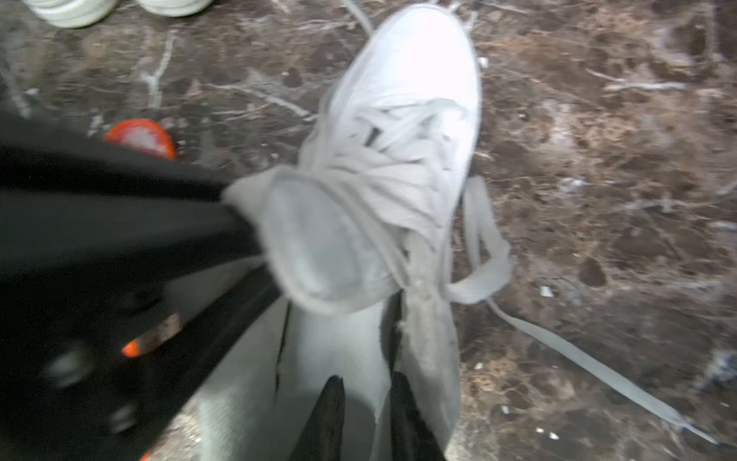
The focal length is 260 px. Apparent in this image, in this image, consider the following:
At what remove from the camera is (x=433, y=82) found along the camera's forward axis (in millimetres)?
134

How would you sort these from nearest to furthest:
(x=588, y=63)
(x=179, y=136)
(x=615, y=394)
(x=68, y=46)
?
(x=615, y=394), (x=588, y=63), (x=179, y=136), (x=68, y=46)

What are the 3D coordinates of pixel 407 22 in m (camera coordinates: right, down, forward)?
(0.024, -0.113, 0.145)

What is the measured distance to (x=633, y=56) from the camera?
178 millimetres

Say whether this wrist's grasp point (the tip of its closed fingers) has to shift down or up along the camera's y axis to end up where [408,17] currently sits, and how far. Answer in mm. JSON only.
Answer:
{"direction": "up", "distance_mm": 167}

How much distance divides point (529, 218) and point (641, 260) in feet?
0.227

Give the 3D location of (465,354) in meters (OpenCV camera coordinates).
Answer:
(0.065, 0.070, 0.165)

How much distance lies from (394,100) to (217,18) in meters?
0.200

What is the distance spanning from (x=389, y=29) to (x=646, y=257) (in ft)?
0.671

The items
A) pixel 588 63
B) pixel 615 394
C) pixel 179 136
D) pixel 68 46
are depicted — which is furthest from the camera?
pixel 68 46

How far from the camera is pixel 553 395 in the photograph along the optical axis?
157 millimetres

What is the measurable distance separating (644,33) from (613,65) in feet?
0.098

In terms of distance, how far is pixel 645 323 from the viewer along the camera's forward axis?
0.513 feet

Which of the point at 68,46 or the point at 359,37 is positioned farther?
the point at 68,46

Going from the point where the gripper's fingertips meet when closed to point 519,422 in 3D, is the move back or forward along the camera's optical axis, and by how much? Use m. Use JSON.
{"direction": "forward", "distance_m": 0.062}

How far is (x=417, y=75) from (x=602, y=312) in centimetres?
17.3

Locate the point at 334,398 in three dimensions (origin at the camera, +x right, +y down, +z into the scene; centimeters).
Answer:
(-0.9, 4.6, 7.9)

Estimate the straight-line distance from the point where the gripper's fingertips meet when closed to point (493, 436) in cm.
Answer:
11.8

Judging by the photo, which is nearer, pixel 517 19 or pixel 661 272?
pixel 661 272

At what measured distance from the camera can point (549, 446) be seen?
15.4 centimetres

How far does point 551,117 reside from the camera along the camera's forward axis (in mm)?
179

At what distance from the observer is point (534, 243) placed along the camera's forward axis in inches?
6.68

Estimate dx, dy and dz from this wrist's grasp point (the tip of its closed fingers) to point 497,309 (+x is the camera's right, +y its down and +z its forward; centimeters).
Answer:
(8.5, -0.7, 7.1)

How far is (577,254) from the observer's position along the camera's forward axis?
0.166 metres

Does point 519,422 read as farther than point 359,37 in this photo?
No

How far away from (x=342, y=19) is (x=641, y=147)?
0.230 meters

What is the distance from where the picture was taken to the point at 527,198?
17.4 cm
